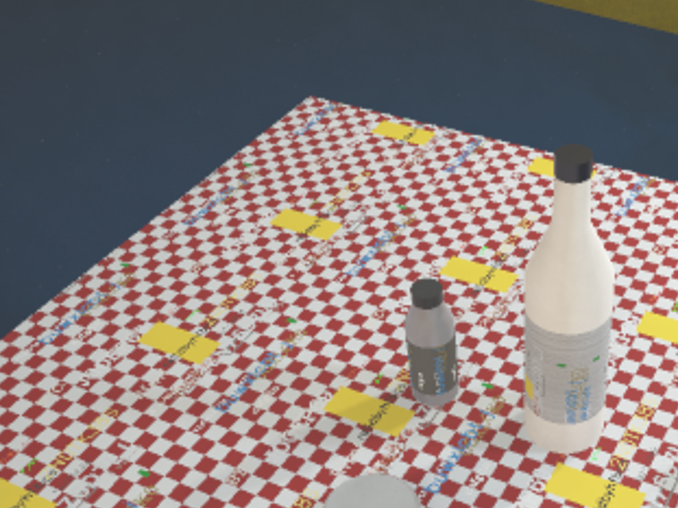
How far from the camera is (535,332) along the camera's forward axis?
824 mm

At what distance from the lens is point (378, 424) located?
0.955 metres

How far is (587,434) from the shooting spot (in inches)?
34.68

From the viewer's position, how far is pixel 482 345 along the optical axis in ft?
3.363

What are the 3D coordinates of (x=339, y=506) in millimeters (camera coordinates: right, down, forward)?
(1, 216, 836)

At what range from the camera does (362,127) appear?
141.7 centimetres

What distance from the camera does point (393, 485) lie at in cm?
84.7

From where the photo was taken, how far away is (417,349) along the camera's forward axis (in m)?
0.925

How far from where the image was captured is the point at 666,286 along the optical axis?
1063mm

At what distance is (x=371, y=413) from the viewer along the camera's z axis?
968mm
